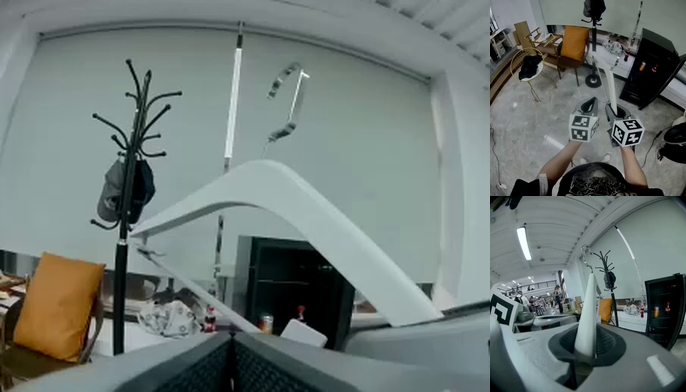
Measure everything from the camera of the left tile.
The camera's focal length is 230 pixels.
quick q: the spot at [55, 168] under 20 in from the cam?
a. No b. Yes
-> a
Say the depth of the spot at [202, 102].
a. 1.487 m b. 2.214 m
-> a
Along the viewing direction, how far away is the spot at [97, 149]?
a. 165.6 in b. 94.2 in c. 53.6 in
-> c
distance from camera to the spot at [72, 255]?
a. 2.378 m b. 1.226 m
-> b
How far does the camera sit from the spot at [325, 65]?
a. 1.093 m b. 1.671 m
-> b
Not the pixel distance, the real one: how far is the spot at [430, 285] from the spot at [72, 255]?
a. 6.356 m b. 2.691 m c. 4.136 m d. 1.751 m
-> b
